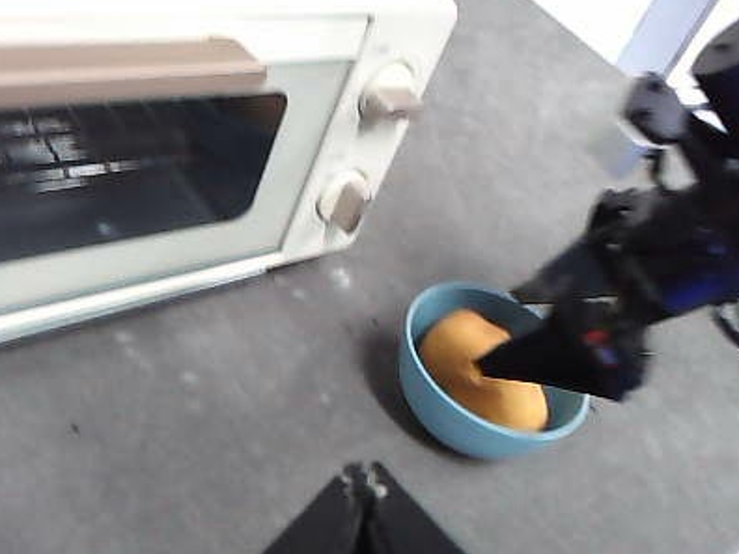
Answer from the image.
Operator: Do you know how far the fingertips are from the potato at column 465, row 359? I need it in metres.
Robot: 0.385 m
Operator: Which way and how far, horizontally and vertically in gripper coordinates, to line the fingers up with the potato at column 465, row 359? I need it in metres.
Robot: Right: 0.060 m; down: 0.127 m
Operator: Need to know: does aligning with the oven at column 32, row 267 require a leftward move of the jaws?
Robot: Yes
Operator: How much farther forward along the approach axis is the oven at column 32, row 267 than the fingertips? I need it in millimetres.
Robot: 294 mm
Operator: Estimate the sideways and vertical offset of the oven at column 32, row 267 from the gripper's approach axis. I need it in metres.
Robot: Left: 0.163 m; down: 0.051 m
